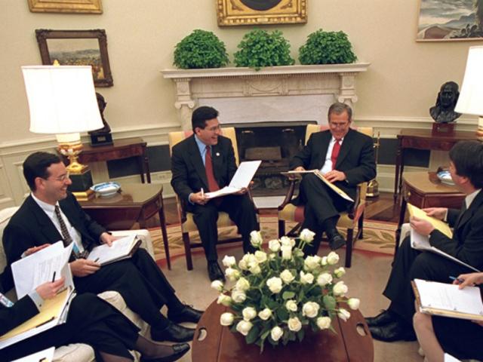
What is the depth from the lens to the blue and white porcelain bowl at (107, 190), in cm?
248.6
